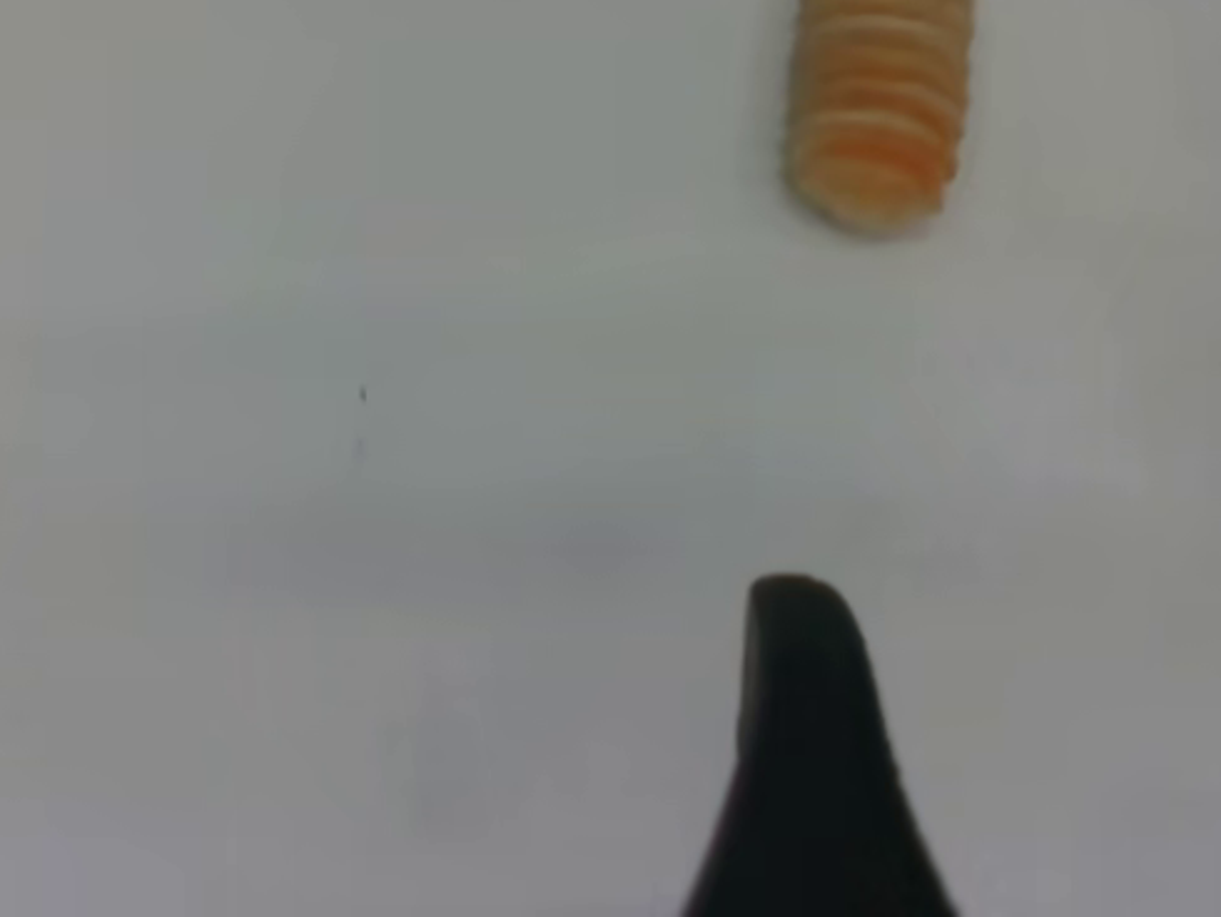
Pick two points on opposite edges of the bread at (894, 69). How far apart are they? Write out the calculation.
Actual size ≈ 6.3 cm
Endpoints: (793, 61), (967, 75)
Apparent size = √((967 - 793)² + (75 - 61)²) = 175 px
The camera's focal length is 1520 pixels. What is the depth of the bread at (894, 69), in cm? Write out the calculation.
Distance from the camera = focal length · actual size / apparent size = 1520 · 6.3 / 175 = 54.7 cm
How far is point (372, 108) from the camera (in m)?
0.601
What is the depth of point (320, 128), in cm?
59.7
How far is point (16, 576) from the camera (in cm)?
50.3
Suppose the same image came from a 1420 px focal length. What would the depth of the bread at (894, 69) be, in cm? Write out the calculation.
Distance from the camera = focal length · actual size / apparent size = 1420 · 6.3 / 175 = 51.1 cm
